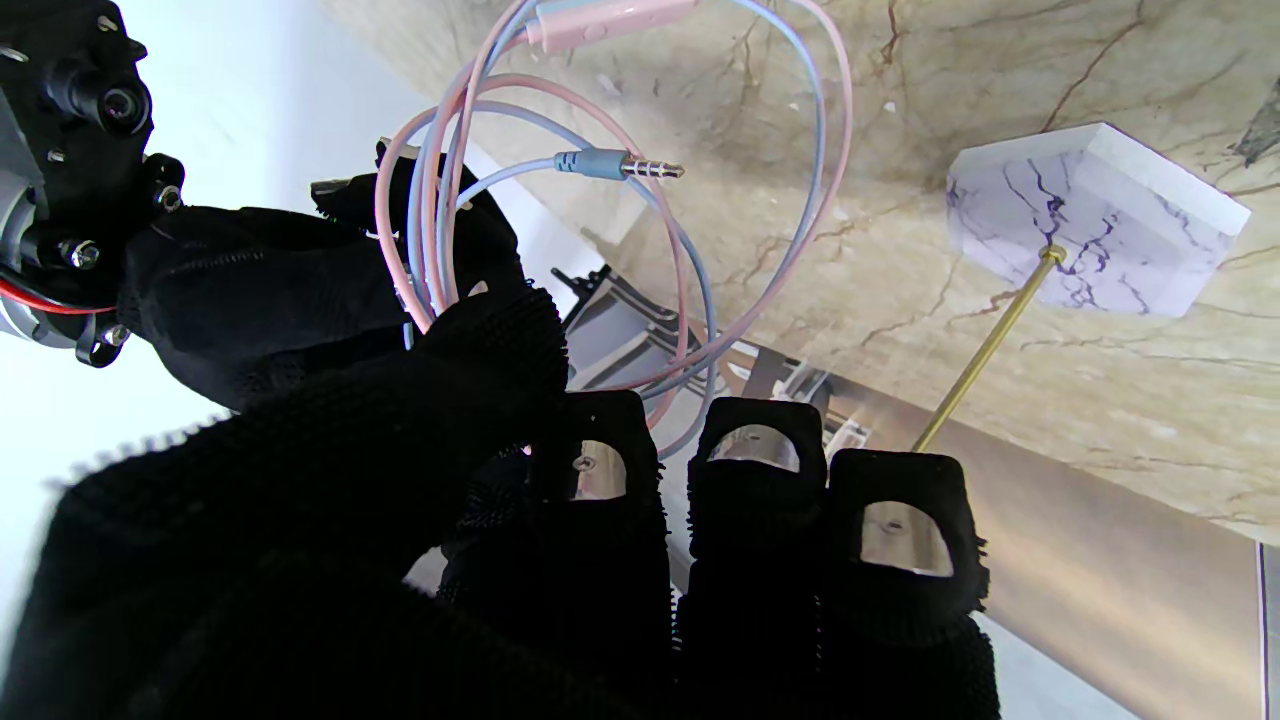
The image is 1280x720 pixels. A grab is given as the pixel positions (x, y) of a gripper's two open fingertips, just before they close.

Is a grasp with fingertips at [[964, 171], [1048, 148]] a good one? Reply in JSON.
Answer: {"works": false, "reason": "too_narrow"}

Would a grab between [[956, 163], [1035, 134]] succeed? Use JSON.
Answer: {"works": false, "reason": "too_narrow"}

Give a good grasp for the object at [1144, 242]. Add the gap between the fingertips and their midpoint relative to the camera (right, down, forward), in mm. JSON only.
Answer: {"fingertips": [[943, 347], [1014, 383]], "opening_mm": 26, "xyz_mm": [131, -5, 202]}

